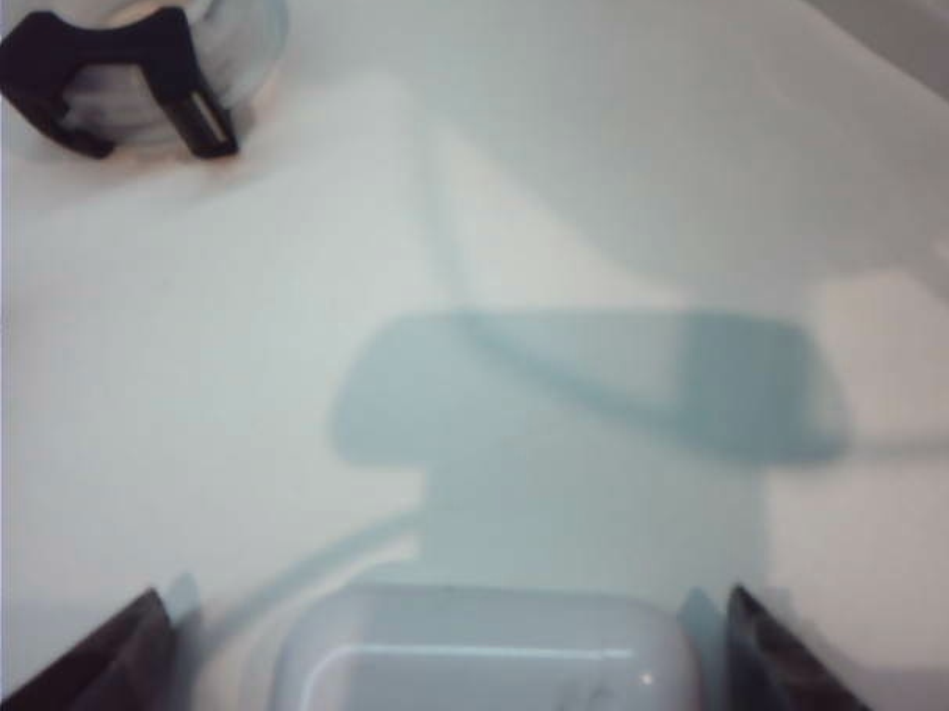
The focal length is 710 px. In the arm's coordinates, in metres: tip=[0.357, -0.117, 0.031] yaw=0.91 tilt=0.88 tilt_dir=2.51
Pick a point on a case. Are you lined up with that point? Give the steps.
Case: pixel (487, 649)
Spot straight below the gripper: (444, 621)
Offset right in the picture ≈ 0.006 m
Offset up in the picture ≈ -0.003 m
Picture right, in the arm's axes = (cos(yaw), sin(yaw)) = (cos(0.91), sin(0.91)) = (0.614, 0.790)
Picture up, in the arm's axes = (-sin(yaw), cos(yaw)) = (-0.790, 0.614)
Move = offset right × picture right + offset up × picture up = 0.006 × (0.614, 0.790) + (-0.003) × (-0.790, 0.614) = (0.006, 0.003) m
New position = tip + move = (0.357, -0.117) + (0.006, 0.003) = (0.363, -0.114) m
Distance to move = √(0.006² + 0.003²) = 0.007 m
Lined up (within 0.02 m)? 0.007 < 0.02, so yes
